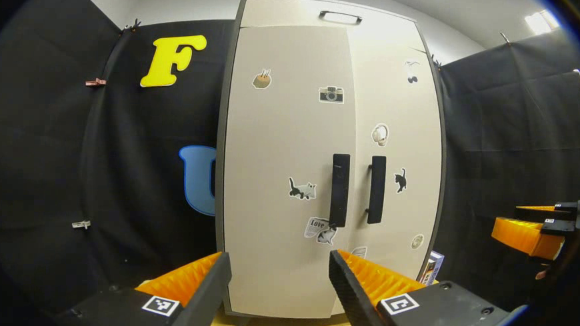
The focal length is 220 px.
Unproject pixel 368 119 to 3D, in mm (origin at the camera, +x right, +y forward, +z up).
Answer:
(167, 421, 102)

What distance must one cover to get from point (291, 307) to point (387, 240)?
0.963 feet

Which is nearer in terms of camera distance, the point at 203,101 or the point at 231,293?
the point at 231,293

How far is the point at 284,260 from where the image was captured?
410 mm

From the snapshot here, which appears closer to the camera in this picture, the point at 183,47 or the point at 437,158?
the point at 437,158

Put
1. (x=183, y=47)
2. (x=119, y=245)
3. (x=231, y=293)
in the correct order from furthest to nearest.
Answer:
(x=183, y=47)
(x=119, y=245)
(x=231, y=293)

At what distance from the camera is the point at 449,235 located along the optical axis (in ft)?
2.37

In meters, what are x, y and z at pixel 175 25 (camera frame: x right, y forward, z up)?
(-0.602, 0.777, 0.829)

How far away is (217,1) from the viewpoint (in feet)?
2.71

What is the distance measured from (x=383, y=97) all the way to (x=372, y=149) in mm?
139

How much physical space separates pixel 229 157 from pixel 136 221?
668mm

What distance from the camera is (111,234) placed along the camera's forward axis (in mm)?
631

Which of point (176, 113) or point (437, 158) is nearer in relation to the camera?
point (437, 158)

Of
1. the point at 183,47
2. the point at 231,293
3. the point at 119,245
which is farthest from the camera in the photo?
the point at 183,47

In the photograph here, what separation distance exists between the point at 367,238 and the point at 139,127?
36.60 inches

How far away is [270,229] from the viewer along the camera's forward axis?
410 millimetres

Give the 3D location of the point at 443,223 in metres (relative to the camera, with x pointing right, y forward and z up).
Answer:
(0.681, 0.727, -0.307)

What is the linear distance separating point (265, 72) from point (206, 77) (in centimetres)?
55.6

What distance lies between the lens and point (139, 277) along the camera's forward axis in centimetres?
66.8

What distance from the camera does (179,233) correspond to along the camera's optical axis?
2.510 ft

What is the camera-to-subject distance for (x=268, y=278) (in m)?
0.41

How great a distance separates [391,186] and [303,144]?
215 millimetres

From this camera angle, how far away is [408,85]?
42.7cm
